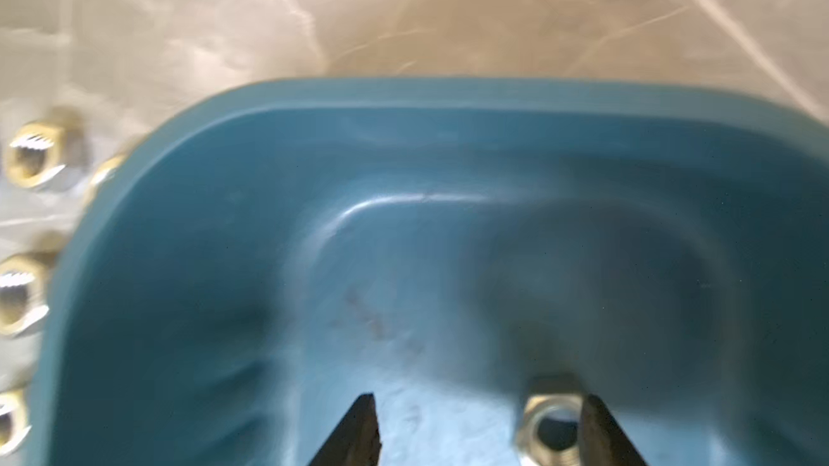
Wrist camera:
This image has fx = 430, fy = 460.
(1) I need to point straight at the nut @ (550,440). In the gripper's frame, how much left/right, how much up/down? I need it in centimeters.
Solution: 2.3 cm right / 3.6 cm down
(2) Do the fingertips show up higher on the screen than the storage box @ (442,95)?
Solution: no
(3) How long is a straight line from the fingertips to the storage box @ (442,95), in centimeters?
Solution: 6.7 cm
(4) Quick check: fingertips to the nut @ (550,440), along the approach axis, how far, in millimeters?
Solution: 19 mm
